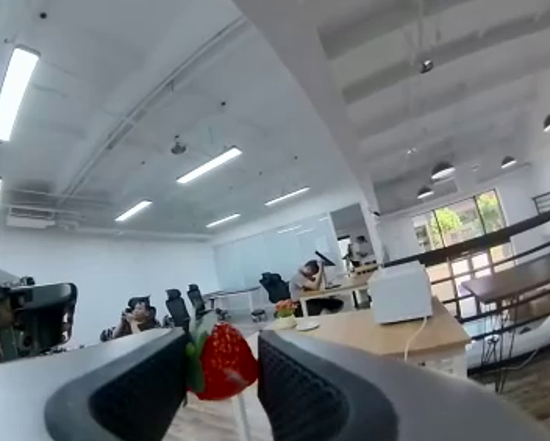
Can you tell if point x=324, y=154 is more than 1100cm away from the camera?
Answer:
No.
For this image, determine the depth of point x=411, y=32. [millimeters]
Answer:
About 2617mm.
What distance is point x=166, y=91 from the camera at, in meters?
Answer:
About 2.382m.
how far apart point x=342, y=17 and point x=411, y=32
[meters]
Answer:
About 1.195m.
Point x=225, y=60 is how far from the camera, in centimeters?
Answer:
About 246.6cm.
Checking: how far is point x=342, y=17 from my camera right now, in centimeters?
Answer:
About 226.7cm.
